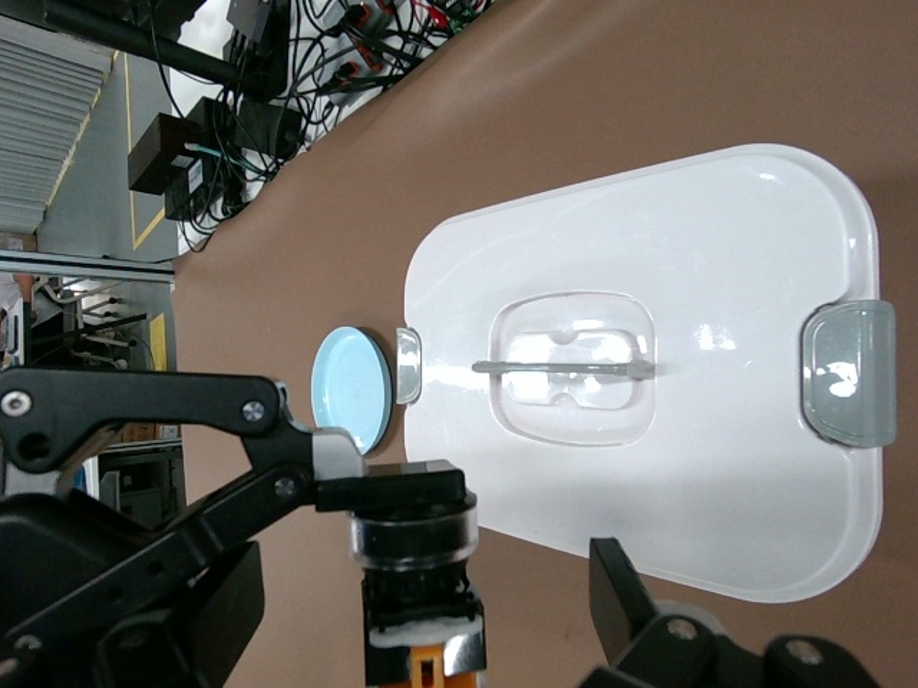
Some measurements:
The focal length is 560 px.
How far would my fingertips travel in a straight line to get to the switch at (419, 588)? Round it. 1 centimeter.
